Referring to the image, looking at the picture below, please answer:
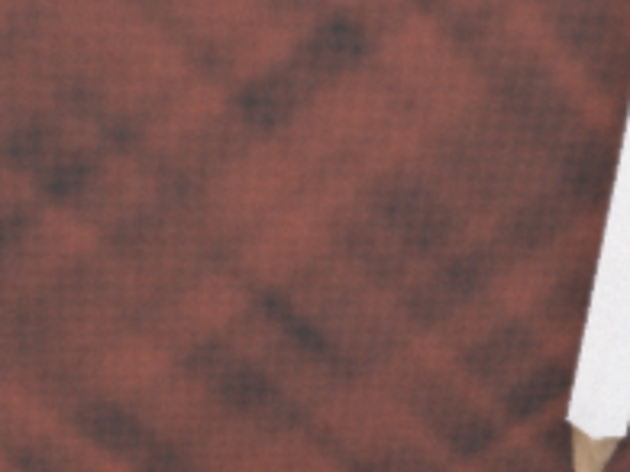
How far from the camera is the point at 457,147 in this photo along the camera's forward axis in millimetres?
112

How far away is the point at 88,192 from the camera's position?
0.359 ft

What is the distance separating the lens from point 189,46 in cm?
10.3

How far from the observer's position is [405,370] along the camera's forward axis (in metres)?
0.13

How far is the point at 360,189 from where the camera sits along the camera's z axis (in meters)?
0.11

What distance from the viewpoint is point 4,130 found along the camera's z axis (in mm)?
105

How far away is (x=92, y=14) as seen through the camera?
0.329 feet
